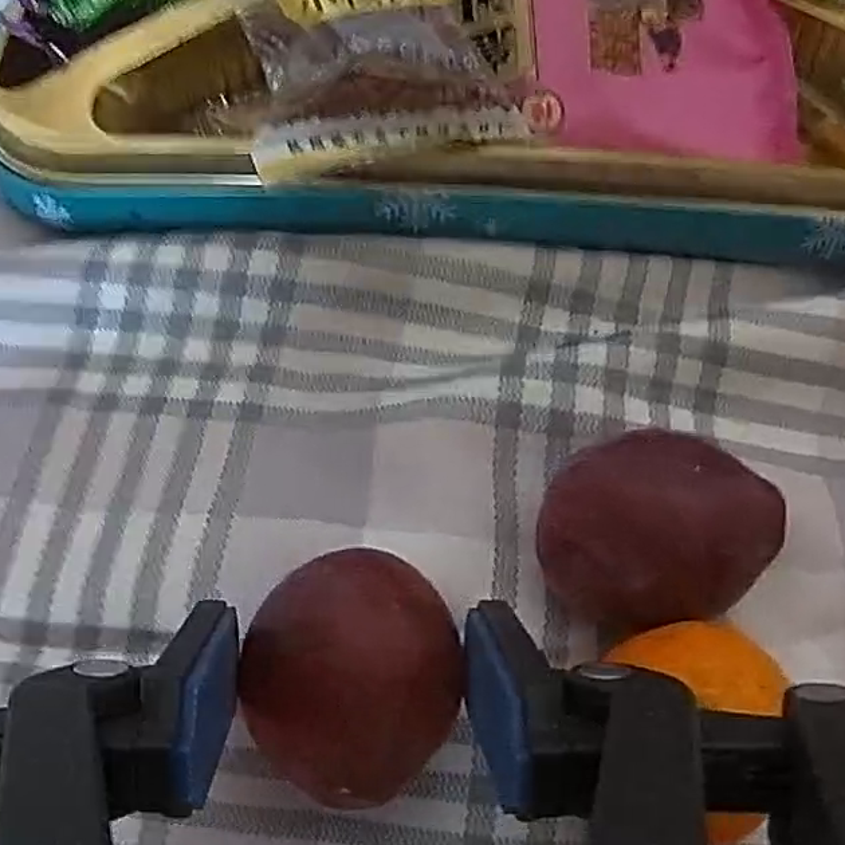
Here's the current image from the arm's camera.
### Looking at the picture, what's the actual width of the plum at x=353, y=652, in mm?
Roughly 36mm.

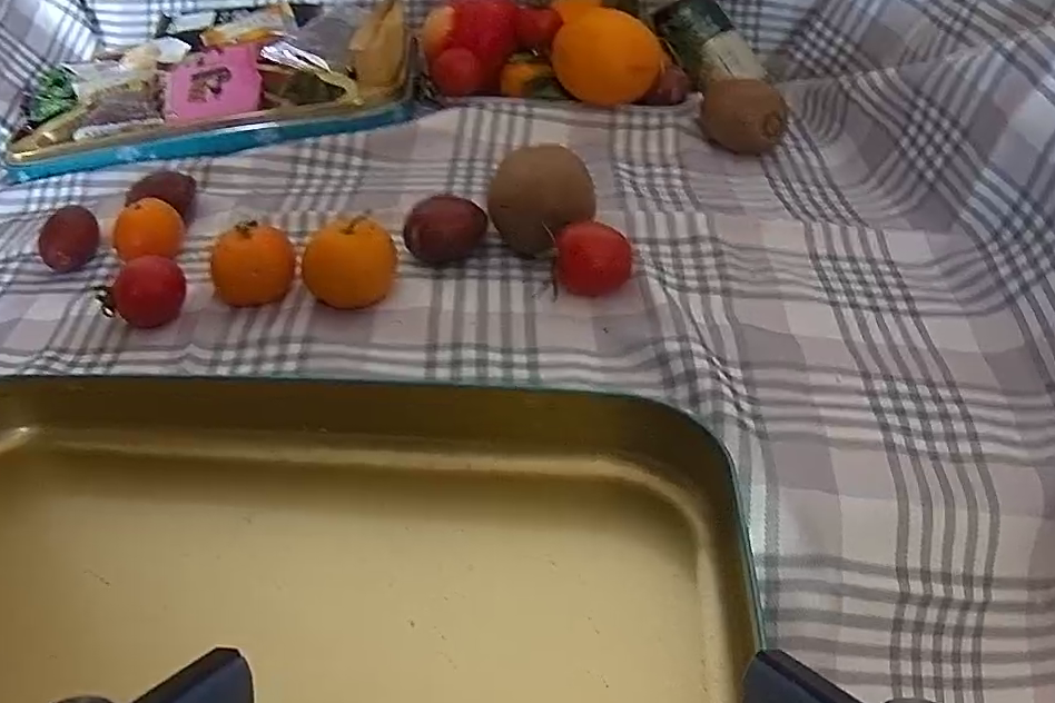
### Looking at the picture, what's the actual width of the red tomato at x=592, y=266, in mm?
Roughly 35mm.

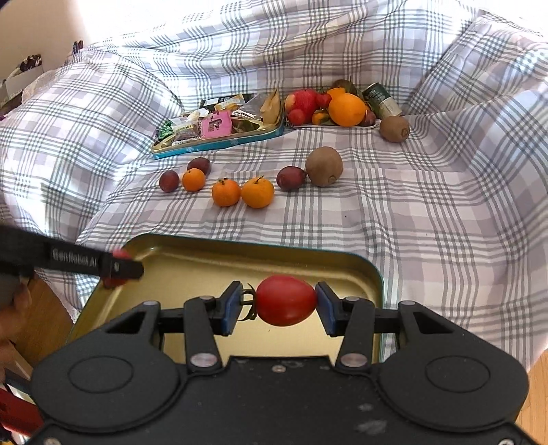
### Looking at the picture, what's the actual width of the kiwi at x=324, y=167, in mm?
Roughly 53mm.

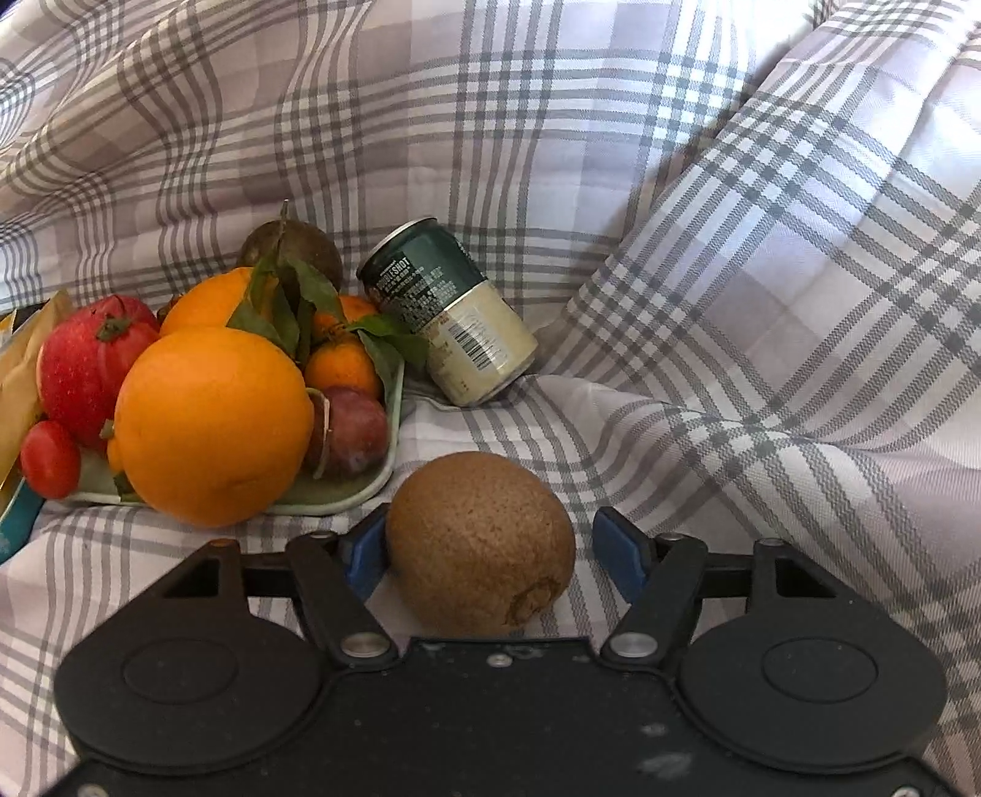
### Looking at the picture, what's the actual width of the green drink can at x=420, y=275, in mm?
Roughly 43mm.

